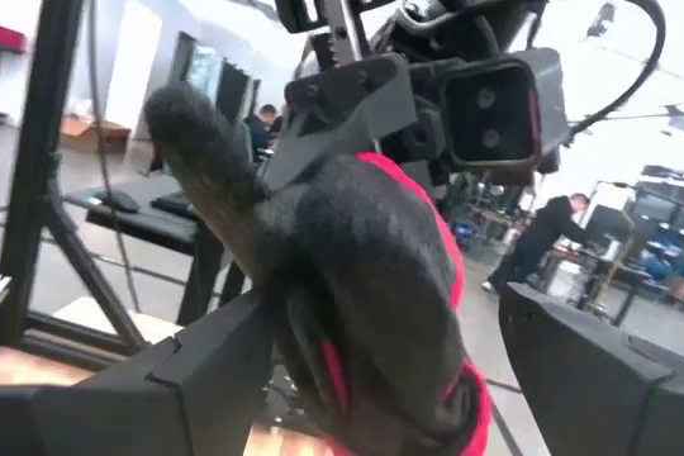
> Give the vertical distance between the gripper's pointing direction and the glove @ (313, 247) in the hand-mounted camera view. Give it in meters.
Up: 0.015m
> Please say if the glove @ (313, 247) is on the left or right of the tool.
Left
